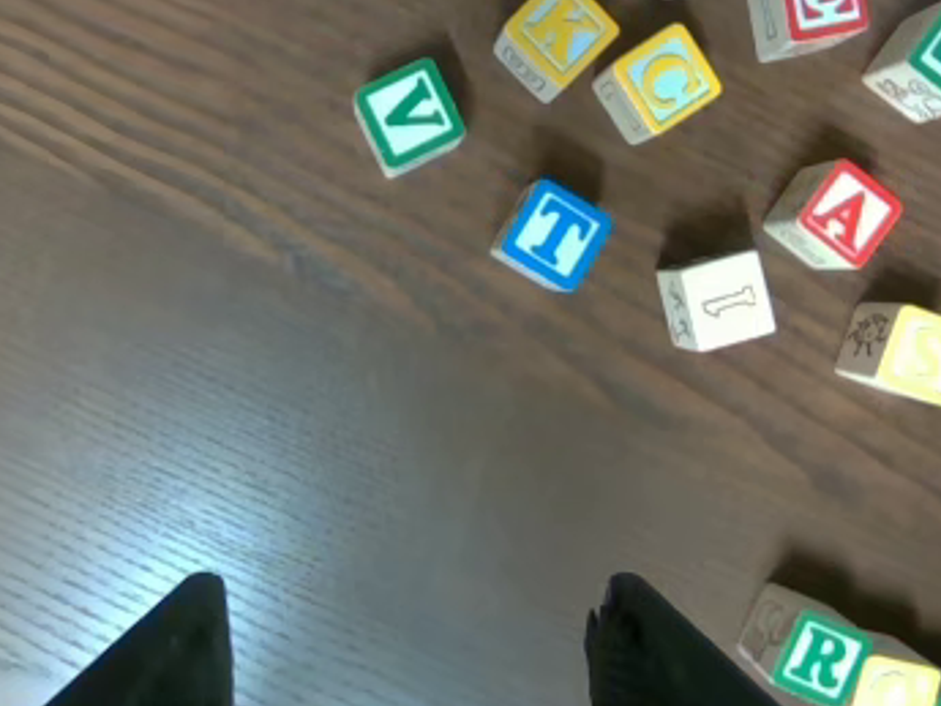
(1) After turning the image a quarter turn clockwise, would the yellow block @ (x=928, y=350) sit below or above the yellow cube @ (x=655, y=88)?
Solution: below
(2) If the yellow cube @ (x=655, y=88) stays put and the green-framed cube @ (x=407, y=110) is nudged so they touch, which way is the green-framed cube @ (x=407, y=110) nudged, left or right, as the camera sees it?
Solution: right
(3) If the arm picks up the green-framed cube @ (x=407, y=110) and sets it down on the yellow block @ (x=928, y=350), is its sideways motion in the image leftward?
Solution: no
